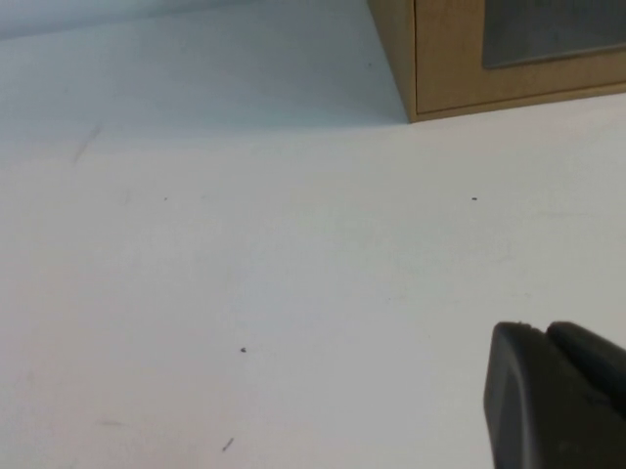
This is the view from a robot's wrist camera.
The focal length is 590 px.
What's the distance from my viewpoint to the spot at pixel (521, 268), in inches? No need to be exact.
13 in from the camera.
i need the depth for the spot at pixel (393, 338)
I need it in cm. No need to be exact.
Its depth is about 30 cm.
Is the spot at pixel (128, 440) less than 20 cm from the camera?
No
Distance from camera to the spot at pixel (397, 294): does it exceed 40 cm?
No
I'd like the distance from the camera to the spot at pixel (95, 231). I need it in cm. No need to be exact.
Its depth is about 41 cm.
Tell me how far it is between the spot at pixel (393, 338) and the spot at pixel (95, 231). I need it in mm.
I get 225 mm.
